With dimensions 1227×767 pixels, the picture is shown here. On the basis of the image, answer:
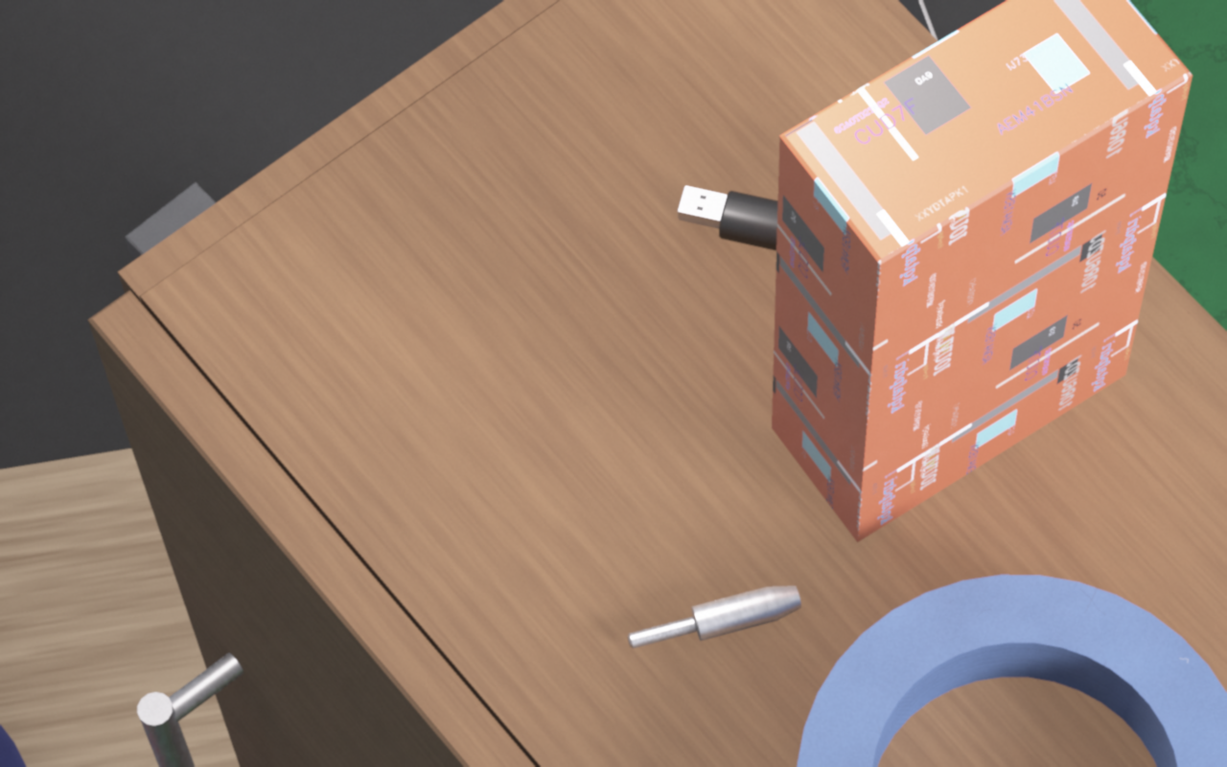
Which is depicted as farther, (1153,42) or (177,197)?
(177,197)

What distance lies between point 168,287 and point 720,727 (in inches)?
7.69

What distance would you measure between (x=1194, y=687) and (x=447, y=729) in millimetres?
189

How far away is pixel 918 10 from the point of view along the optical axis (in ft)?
5.500

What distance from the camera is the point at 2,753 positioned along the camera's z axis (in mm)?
1521

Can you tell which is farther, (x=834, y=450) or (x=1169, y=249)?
(x=1169, y=249)

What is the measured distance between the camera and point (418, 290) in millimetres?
1021

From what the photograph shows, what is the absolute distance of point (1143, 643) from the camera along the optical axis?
94.7 cm

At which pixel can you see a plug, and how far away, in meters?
(732, 216), 1.015 meters

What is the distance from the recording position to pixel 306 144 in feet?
3.416

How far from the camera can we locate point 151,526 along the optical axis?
5.203 ft

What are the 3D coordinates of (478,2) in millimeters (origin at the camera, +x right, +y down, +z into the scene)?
(-60, -171, 1694)

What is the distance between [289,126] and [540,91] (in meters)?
0.635

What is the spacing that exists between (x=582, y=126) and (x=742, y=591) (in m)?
0.145

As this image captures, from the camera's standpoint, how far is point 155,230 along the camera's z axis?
1.620 m

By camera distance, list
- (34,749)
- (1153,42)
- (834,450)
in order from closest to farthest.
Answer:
1. (1153,42)
2. (834,450)
3. (34,749)

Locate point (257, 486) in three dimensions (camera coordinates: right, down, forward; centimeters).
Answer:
(-9.4, 2.7, 99.8)

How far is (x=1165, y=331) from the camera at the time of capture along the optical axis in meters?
1.010
